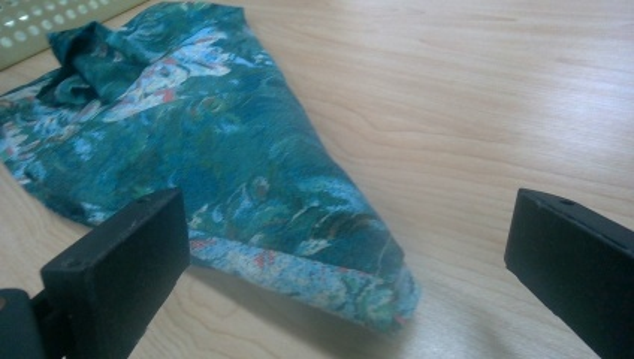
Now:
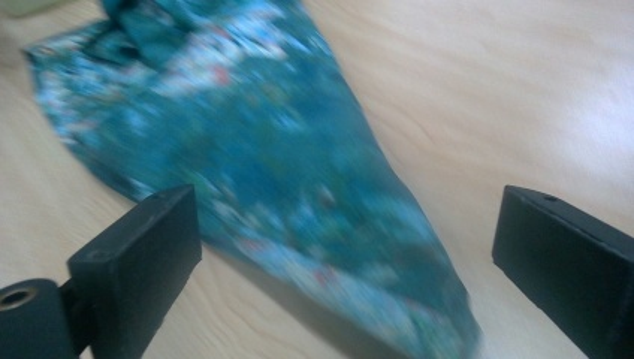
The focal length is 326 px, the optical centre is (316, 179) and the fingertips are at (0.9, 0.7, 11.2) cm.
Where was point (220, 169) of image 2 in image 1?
[165, 179]
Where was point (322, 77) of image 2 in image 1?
[262, 84]
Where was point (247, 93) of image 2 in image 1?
[190, 108]
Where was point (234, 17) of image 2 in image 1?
[183, 47]
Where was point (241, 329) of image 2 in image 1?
[196, 330]
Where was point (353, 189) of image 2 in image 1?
[289, 176]
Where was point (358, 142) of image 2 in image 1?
[294, 135]
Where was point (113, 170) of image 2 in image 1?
[65, 198]
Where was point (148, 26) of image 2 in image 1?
[101, 65]
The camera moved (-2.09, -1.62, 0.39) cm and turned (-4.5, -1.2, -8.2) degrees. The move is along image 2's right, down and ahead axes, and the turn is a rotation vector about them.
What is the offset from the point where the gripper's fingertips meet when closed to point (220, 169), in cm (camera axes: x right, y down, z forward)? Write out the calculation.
Same point in image 1: (165, 179)
Lens distortion: small
With the camera's turn undone = (165, 179) rotated by (4.5, 1.2, 8.2) degrees = (176, 133)
Shift in x = 176 - 220 = -44 px
Pixels from centre = 176 - 316 = -140 px
Depth = (focal length * move right - pixels from centre * move ahead) / shift = (326 * (-2.09) - (-140) * 0.39) / (-44) = (-681.34 - (-54.6)) / (-44) = -626.74 / (-44) = 14.2 cm
Right of the camera = (x - centre x) * depth / focal length = (220 - 316) * 14.2 / 326 = -4.2 cm
Down from the camera = (y - centre y) * depth / focal length = (169 - 179) * 14.2 / 326 = -0.4 cm
Offset = (right, down, depth) - fingertips = (-4.2, -0.4, 14.2) - (0.9, 0.7, 11.2) = (-5.1, -1.1, 3.0) cm
Between the fingers? no
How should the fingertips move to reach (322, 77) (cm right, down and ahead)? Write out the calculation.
Same point in image 1: (262, 84)
Lens distortion: small
With the camera's turn undone = (262, 84) rotated by (4.5, 1.2, 8.2) degrees = (284, 49)
Shift in x = 284 - 322 = -38 px
Pixels from centre = 284 - 316 = -32 px
Depth = (focal length * move right - pixels from centre * move ahead) / shift = (326 * (-2.09) - (-32) * 0.39) / (-38) = (-681.34 - (-12.48)) / (-38) = -668.86 / (-38) = 17.6 cm
Right of the camera = (x - centre x) * depth / focal length = (322 - 316) * 17.6 / 326 = 0.3 cm
Down from the camera = (y - centre y) * depth / focal length = (77 - 179) * 17.6 / 326 = -5.5 cm
Offset = (right, down, depth) - fingertips = (0.3, -5.5, 17.6) - (0.9, 0.7, 11.2) = (-0.6, -6.2, 6.4) cm
Between the fingers? no
